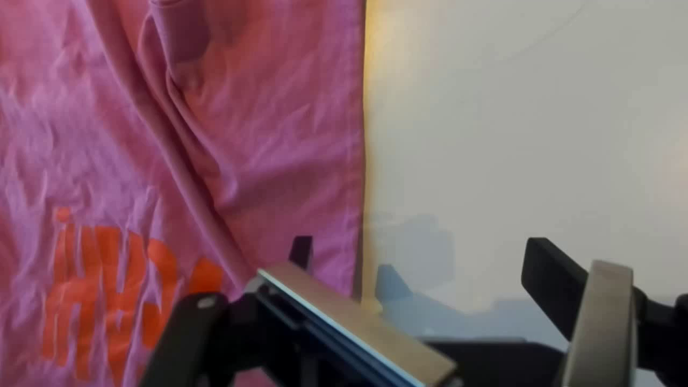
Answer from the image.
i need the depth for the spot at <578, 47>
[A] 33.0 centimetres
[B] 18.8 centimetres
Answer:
[B]
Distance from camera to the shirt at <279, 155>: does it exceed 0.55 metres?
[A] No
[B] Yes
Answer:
[A]
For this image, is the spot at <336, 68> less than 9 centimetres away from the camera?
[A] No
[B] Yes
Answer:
[A]
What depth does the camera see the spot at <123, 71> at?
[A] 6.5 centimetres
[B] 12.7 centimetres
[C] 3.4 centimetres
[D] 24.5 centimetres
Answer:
[D]
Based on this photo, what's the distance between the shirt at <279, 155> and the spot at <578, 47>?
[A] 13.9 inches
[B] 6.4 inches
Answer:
[B]
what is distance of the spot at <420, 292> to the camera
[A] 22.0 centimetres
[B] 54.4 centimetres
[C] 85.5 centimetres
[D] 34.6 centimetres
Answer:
[A]
